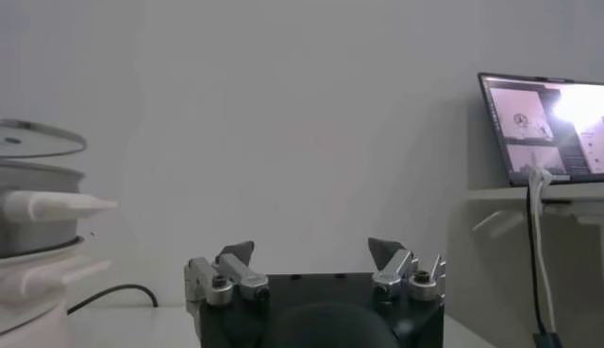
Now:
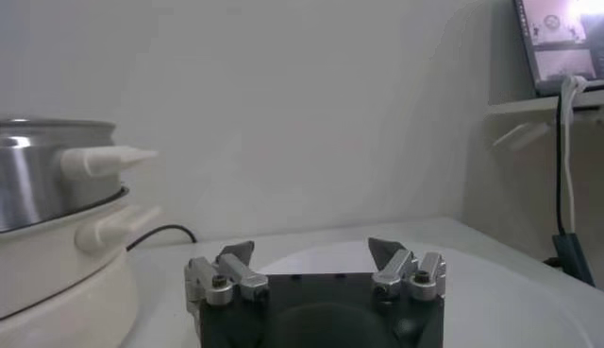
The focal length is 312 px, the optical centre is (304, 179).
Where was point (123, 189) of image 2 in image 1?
[77, 238]
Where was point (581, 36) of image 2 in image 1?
[550, 135]
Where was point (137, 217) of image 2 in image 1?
[77, 270]
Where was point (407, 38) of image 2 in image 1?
[389, 122]
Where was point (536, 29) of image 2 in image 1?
[507, 125]
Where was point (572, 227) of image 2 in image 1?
[552, 326]
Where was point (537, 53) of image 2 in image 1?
[509, 146]
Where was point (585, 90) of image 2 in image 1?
[551, 183]
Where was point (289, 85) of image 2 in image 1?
[273, 155]
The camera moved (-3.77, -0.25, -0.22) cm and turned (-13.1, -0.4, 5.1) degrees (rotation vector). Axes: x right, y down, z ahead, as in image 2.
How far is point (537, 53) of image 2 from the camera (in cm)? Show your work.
Match in image 1: (509, 146)
Lens distortion: small
Without the rotation = (509, 146) rotated by (13.1, 0.4, -5.1) degrees = (517, 51)
Parallax in x = 517 - 537 = -20 px
Pixels from centre = 517 - 304 = 213 px
Depth = (focal length * move right - pixels from centre * move ahead) / parallax = (312 * (-3.77) - 213 * (-0.22)) / (-20) = (-1176.24 - (-46.86)) / (-20) = -1129.38 / (-20) = 56.5 cm
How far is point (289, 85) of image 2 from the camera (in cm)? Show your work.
Match in image 1: (273, 155)
Lens distortion: small
Without the rotation = (273, 155) rotated by (13.1, 0.4, -5.1) degrees = (269, 84)
Parallax in x = 269 - 289 = -20 px
Pixels from centre = 269 - 304 = -35 px
Depth = (focal length * move right - pixels from centre * move ahead) / parallax = (312 * (-3.77) - (-35) * (-0.22)) / (-20) = (-1176.24 - 7.7) / (-20) = -1183.94 / (-20) = 59.2 cm
